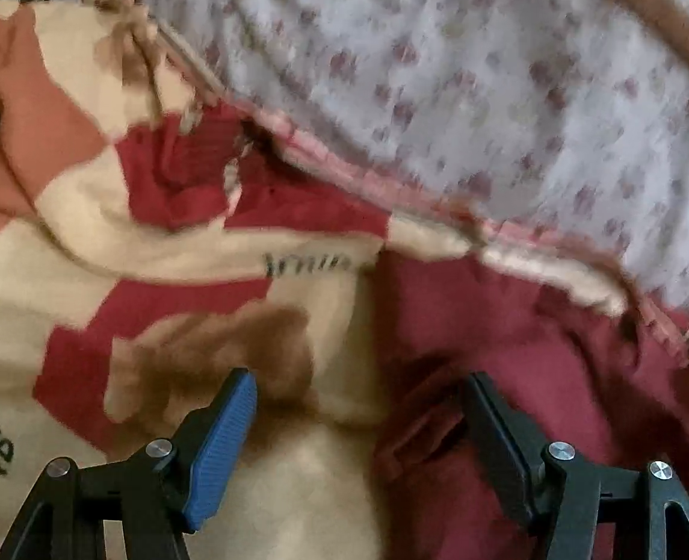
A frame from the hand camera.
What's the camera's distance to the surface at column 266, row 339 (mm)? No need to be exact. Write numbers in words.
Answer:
One hundred seventy-eight millimetres.
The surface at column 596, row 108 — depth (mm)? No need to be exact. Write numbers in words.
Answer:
Two hundred seventy-five millimetres.
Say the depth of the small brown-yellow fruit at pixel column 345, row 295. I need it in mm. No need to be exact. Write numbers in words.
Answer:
Not in the image.
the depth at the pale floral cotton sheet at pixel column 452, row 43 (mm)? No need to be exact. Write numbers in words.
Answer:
Two hundred eighty-eight millimetres.
